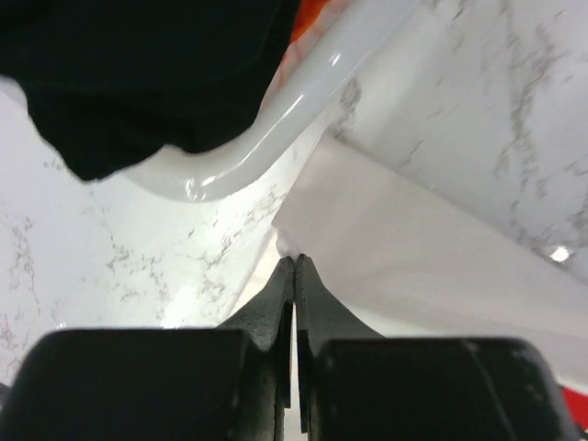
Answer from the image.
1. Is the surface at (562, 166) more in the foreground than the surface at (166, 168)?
no
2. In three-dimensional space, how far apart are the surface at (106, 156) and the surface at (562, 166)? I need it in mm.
Around 231 mm.
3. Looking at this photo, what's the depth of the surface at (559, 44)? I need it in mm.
183 mm, roughly.
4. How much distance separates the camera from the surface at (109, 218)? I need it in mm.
The surface at (109, 218) sits about 262 mm away.
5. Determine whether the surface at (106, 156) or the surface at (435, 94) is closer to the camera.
I'd say the surface at (106, 156).
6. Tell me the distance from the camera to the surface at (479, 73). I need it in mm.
193 mm from the camera.
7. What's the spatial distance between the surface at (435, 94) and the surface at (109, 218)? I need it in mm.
Around 233 mm, point to point.
